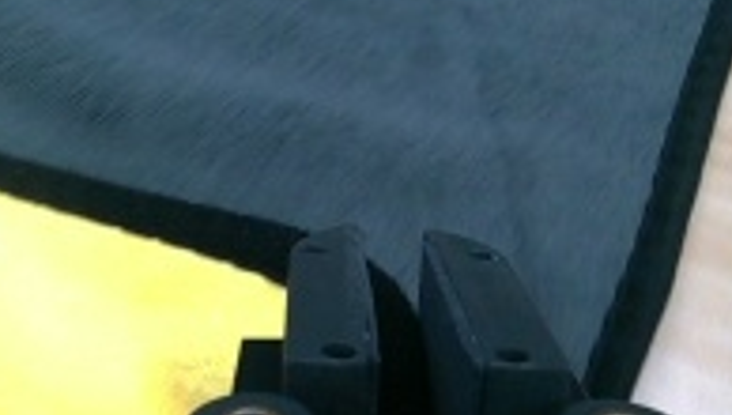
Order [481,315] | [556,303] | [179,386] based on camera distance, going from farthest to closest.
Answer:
[556,303] → [179,386] → [481,315]

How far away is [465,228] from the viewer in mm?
178

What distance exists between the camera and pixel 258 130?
189 mm

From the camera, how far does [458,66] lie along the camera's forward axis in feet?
0.69

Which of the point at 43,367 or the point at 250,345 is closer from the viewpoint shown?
the point at 250,345

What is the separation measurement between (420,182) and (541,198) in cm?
2.8

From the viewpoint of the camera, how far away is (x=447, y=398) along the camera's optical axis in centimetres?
8.7

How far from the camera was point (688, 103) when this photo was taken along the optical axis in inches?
8.33

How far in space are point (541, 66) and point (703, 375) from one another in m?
0.09

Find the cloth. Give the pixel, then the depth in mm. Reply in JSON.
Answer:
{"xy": [183, 28], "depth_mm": 211}

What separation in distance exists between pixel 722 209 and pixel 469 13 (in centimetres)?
8.1

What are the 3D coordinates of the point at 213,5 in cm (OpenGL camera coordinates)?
(-4.0, 5.3, -21.8)

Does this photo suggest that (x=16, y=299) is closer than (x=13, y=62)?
Yes

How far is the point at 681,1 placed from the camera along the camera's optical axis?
237 millimetres

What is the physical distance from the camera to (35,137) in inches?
7.25

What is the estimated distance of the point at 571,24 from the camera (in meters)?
0.23

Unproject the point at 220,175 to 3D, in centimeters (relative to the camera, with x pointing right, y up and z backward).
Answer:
(-3.2, 0.7, -18.1)
